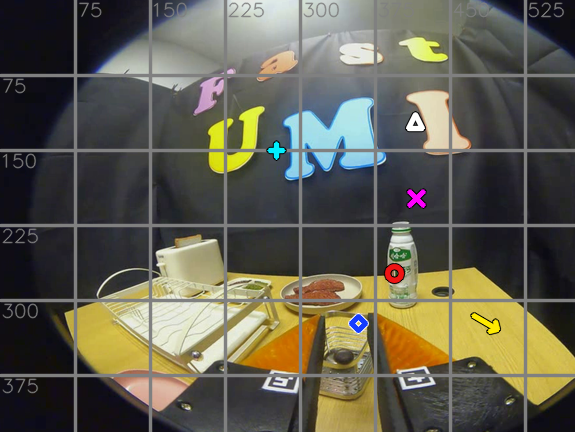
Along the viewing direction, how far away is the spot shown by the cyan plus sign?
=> 763 mm
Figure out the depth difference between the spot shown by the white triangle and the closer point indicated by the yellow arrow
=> 383 mm
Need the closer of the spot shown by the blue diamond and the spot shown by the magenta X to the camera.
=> the spot shown by the blue diamond
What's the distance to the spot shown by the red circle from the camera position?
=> 354 mm
